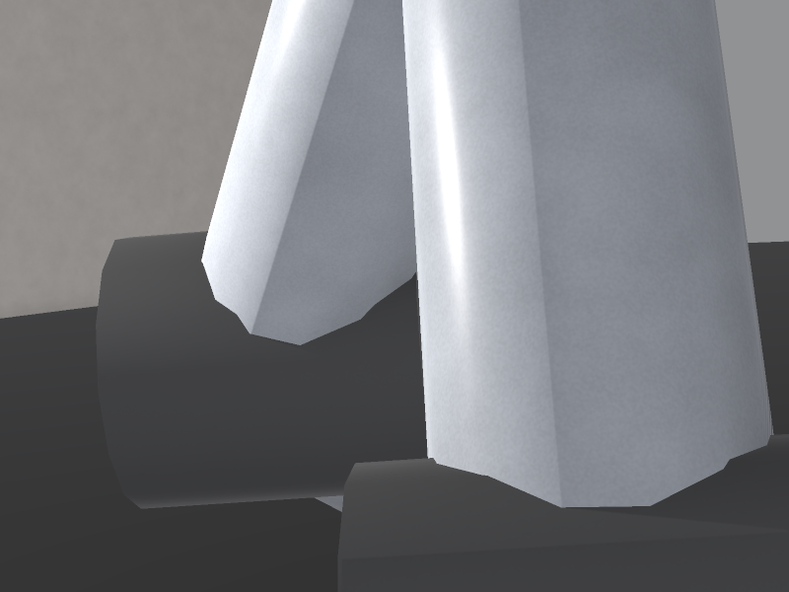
the spot at (79, 499) z distance from camera ... 50.4 inches
the spot at (58, 28) vs the spot at (467, 413) farther ... The spot at (58, 28)
camera range to the spot at (325, 406) ... 17.7 inches
the spot at (325, 406) distance from the spot at (162, 504) ... 3.1 inches
camera range to the spot at (162, 504) ... 19.2 inches
